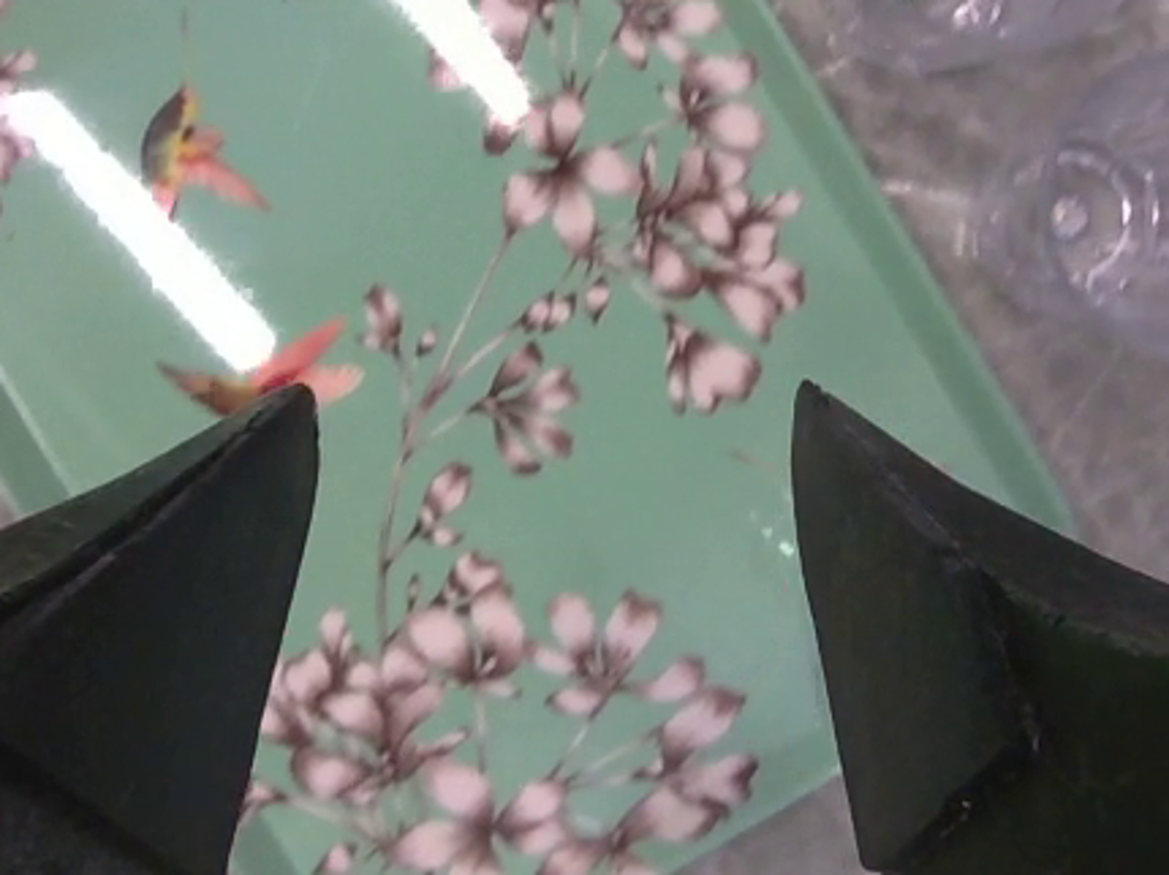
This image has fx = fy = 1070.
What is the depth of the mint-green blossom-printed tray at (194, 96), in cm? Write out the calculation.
Real size ≈ 30.8 cm
Opposite edges: (14, 499), (782, 37)
Size in pixels = √((782 − 14)² + (499 − 37)²) = 896 px
Distance = focal length × real size ÷ size in pixels = 1070 × 30.8 ÷ 896 = 36.8 cm
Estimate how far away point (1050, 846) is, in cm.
6.4
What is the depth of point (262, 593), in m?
0.124
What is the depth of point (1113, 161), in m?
0.369
